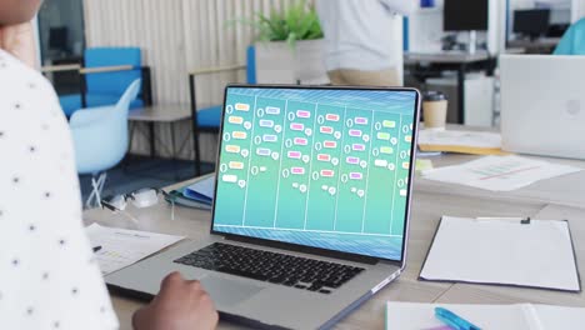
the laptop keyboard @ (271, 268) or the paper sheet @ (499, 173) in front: the laptop keyboard
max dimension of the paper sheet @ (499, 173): 32 centimetres
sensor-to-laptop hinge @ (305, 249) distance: 160 centimetres
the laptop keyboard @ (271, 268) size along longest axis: 27 centimetres
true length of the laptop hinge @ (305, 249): 24 centimetres
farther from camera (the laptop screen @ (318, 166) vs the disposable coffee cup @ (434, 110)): the disposable coffee cup
